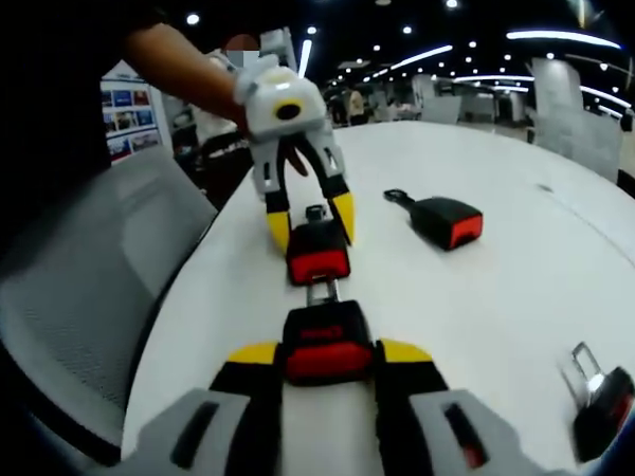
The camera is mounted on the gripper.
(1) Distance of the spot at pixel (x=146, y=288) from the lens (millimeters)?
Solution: 204 millimeters
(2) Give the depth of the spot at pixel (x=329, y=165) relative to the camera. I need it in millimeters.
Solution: 215 millimeters
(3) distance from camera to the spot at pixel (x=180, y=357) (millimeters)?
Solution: 137 millimeters
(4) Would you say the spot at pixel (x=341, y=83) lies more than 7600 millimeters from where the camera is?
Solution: no
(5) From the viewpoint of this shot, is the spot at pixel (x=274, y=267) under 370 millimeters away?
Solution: yes
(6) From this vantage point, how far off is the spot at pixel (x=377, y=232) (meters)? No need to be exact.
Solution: 0.23 meters
